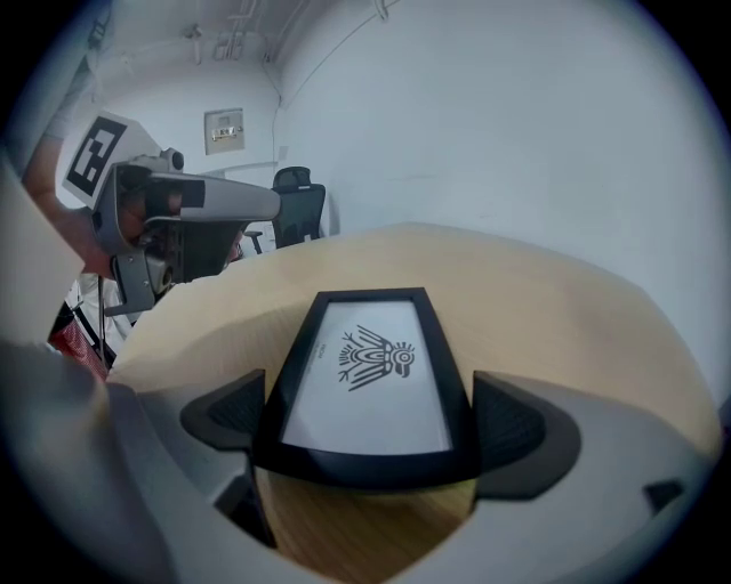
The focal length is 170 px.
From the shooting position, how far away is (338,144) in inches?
35.53

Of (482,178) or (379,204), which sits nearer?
(482,178)

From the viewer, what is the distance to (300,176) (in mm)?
938

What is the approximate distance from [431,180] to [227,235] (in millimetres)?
755

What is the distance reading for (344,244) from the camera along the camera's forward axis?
1.508 feet

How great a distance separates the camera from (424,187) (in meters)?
0.66

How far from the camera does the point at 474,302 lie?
202mm

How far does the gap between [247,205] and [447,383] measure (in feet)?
0.60

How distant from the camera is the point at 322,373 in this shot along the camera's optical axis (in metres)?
0.10

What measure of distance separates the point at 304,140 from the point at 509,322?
1.77 m

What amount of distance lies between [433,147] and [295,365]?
32.61 inches

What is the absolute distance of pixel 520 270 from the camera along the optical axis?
0.27 metres

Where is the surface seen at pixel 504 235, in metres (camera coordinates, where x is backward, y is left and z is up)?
(-0.498, -0.488, 0.198)

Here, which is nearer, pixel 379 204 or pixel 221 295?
pixel 221 295

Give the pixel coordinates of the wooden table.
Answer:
[548, 309]

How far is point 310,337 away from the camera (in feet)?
0.38

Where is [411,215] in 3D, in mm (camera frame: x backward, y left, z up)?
(-768, -219, 365)
